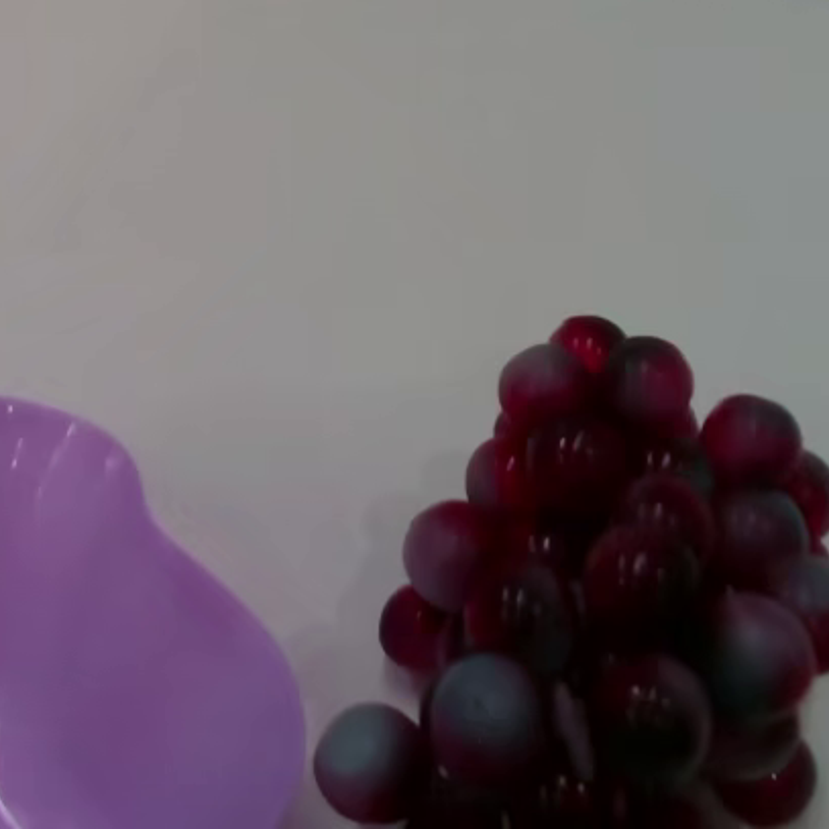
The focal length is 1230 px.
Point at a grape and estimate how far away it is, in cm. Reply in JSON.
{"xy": [371, 762], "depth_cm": 20.0}
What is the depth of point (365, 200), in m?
0.391
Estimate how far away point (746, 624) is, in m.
0.193
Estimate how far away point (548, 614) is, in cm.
19.9
